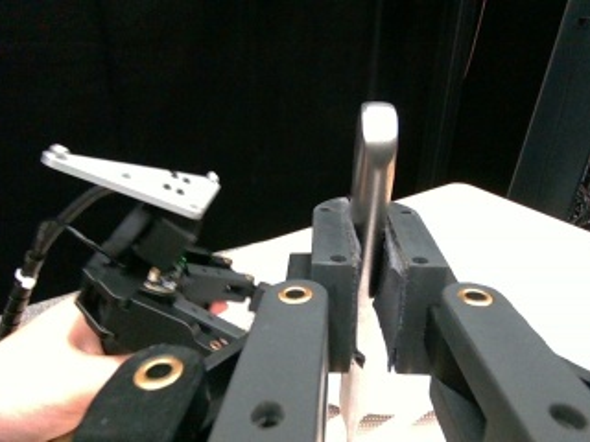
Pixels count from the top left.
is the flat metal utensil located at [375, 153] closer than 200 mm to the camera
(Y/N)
Y
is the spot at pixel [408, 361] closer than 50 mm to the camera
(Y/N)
N
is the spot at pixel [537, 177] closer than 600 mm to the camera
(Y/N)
N
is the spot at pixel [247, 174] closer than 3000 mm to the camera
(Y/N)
Y
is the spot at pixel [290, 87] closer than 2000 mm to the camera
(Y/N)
Y
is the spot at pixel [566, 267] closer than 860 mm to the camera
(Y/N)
Y
